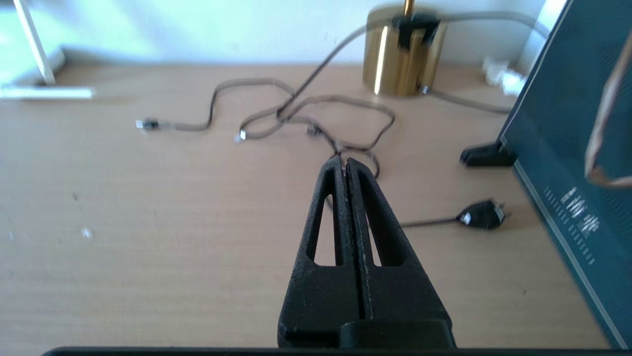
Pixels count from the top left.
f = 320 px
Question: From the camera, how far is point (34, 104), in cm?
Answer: About 52 centimetres.

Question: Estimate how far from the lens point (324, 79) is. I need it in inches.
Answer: About 22 inches.

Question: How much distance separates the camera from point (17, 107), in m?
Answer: About 0.52 metres.

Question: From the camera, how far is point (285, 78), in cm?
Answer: About 57 centimetres.

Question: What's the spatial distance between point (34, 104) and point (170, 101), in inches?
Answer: About 9 inches.

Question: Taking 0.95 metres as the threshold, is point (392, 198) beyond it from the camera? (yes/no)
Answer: No.

